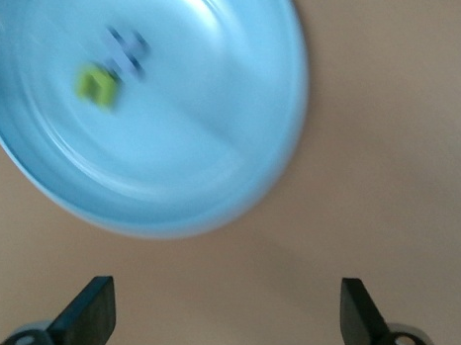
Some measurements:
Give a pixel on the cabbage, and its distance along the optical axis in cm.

I'd need a view that shows the cabbage, and this one doesn't.

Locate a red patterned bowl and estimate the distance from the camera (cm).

I can't spot any red patterned bowl.

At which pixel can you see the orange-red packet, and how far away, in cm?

I'd need a view that shows the orange-red packet, and this one doesn't.

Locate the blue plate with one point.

(229, 160)

